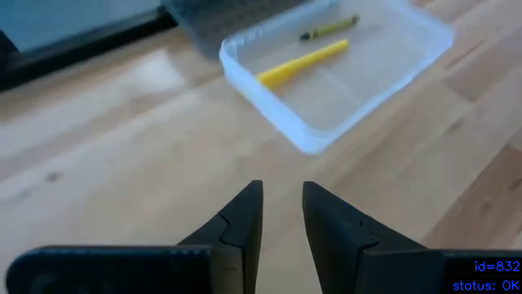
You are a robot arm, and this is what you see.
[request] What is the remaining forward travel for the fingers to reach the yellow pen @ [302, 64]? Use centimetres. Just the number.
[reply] 19.0
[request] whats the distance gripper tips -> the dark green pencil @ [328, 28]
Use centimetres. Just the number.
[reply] 26.1
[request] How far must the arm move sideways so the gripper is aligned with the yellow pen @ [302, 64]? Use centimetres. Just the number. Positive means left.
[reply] -3.0
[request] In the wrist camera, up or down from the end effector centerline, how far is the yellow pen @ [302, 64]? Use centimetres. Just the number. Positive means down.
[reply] -4.5
